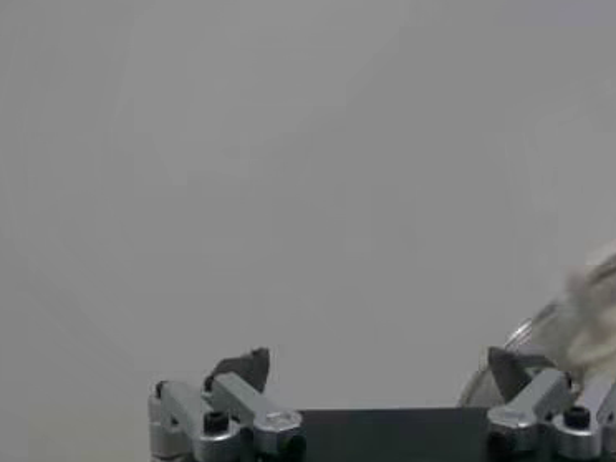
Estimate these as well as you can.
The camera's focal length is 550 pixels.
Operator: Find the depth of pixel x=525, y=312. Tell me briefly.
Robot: Close to 59.3 cm.
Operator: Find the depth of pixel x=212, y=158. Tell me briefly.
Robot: Close to 58.2 cm.
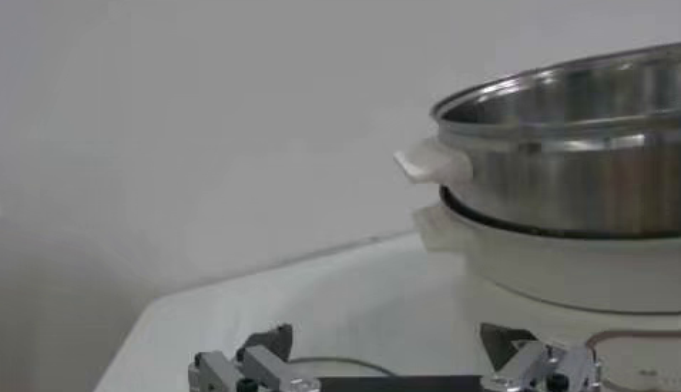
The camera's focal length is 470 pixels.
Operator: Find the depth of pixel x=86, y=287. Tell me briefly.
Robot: Close to 70.6 cm.
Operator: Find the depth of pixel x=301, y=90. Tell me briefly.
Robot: Close to 64.7 cm.
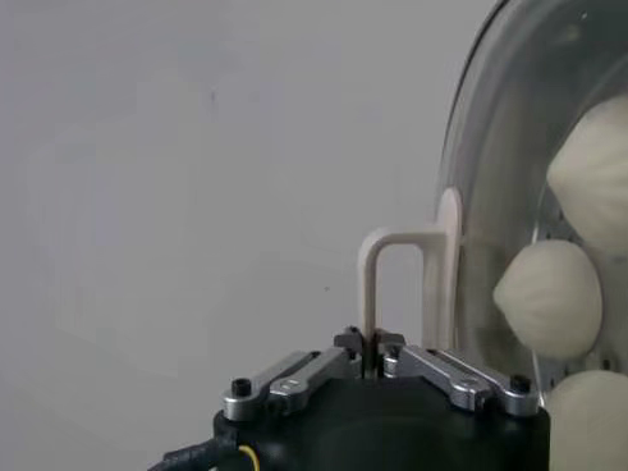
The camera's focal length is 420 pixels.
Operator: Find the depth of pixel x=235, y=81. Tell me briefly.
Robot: Close to 49.5 cm.
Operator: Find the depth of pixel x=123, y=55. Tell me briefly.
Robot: Close to 50.1 cm.
